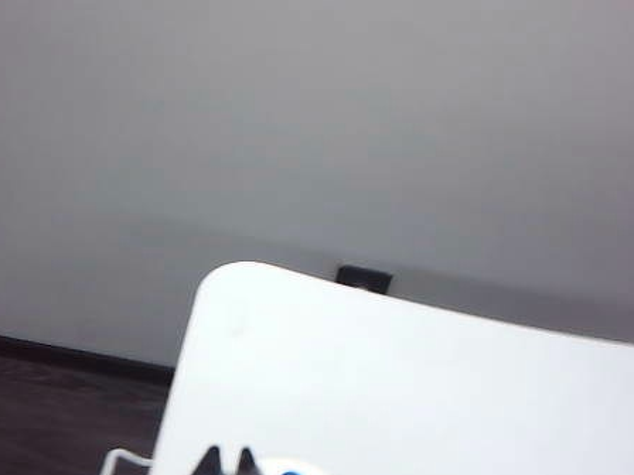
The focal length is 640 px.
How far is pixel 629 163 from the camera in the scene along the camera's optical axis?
868 millimetres

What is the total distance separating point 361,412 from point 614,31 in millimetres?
552

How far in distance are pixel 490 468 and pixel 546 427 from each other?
0.220 ft

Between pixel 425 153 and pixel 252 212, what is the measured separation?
27.5 centimetres

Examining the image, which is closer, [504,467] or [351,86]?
[504,467]

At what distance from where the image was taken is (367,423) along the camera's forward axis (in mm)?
484

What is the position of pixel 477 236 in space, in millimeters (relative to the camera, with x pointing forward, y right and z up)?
(973, 240, 1)

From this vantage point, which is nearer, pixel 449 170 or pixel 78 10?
pixel 78 10

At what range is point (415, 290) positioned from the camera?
3.468 ft

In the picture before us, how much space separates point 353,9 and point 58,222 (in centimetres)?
58.6

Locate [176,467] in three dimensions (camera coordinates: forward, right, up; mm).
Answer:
(431, -94, -153)

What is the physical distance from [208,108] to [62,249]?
0.40 m

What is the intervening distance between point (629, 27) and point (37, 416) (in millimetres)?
1147

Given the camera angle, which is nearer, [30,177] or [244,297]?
[244,297]

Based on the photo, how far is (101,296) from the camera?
3.729 feet

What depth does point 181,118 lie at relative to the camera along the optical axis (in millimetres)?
875

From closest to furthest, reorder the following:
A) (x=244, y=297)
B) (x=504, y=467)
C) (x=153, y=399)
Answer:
(x=504, y=467), (x=244, y=297), (x=153, y=399)

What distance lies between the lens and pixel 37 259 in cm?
108.5

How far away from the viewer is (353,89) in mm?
827

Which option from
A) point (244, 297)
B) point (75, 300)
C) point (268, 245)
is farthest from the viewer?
point (75, 300)

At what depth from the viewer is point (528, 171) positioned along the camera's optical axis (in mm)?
889

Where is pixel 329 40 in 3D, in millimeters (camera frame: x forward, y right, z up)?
(787, 15, 244)

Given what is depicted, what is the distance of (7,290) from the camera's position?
114.9cm
